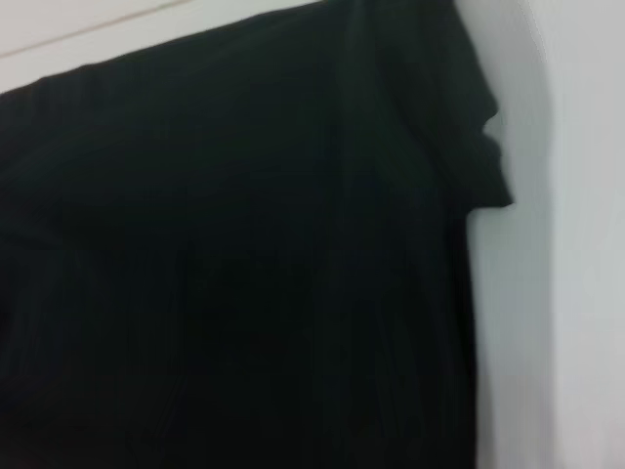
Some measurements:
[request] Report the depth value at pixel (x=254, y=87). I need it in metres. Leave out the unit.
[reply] 0.313
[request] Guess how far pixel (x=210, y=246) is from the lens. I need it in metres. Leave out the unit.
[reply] 0.293
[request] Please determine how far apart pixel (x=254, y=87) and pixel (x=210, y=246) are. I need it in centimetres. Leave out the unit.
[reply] 8.9
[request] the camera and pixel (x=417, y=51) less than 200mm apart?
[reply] no
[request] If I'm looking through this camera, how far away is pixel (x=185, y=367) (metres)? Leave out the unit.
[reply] 0.278
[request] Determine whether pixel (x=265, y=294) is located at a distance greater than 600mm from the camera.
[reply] no
